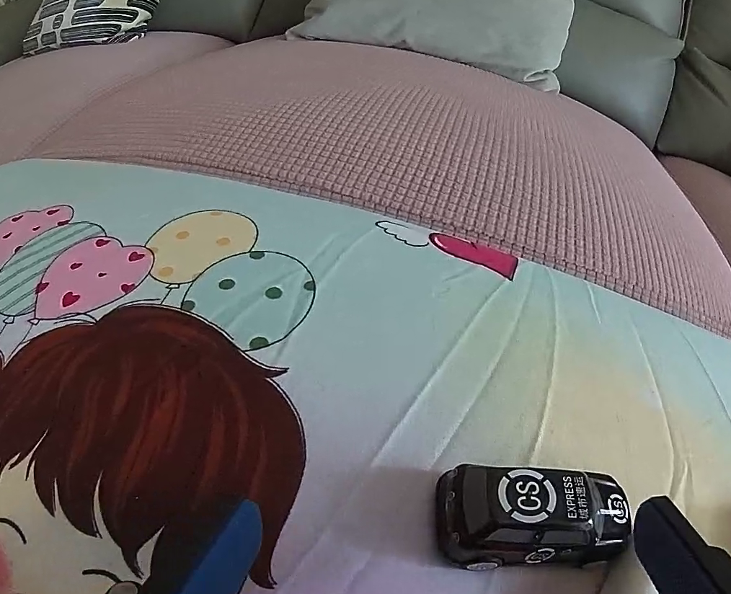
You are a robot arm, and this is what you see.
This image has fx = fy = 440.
How far away from the viewer does the cartoon blanket at (374, 382) sit?
(A) 1.9 in (B) 1.0 in (C) 3.5 in (D) 6.5 in
=> D
Going by depth from the camera, is the pink cover at (447, 130) the nearer one relative to the black toy car at (534, 518)?
(A) No (B) Yes
=> A
In this picture, how far from the camera is point (531, 437)?
(A) 9.4 in (B) 6.1 in (C) 14.5 in
=> B
Give me the range from the camera to point (721, 495).
(A) 5.4 in (B) 11.5 in
=> A
